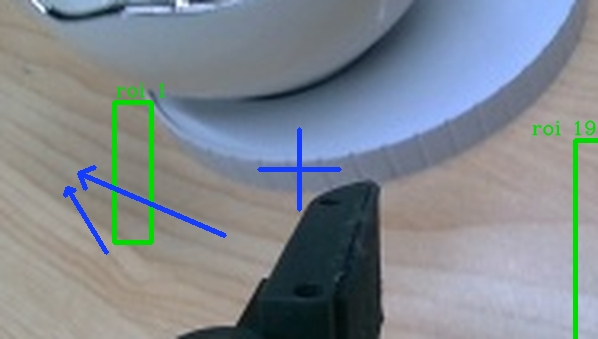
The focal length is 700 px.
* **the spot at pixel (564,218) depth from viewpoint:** 18.5cm.
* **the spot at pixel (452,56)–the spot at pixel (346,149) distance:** 4.7cm.
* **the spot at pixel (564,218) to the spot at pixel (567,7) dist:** 7.4cm.
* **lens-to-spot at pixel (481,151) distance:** 21.0cm.
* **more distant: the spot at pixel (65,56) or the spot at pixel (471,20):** The spot at pixel (65,56).
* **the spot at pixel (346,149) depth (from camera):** 21.1cm.
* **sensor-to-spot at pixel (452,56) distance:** 22.1cm.
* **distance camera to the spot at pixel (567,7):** 21.6cm.
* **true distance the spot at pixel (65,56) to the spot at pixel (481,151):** 19.5cm.
